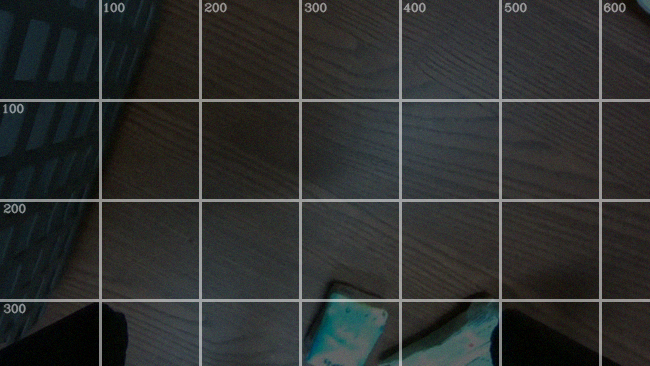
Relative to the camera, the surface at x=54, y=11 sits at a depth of 15.9cm.
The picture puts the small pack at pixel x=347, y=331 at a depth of 33.8cm.
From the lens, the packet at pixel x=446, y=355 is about 34.8cm away.
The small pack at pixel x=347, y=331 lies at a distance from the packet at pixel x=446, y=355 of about 9.3cm.
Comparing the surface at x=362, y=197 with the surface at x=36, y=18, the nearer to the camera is the surface at x=36, y=18.
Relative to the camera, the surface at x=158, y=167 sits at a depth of 33.1cm.
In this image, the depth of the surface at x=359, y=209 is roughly 34.6cm.
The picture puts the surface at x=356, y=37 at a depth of 31.7cm.
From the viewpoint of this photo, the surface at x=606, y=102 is 33.5cm away.
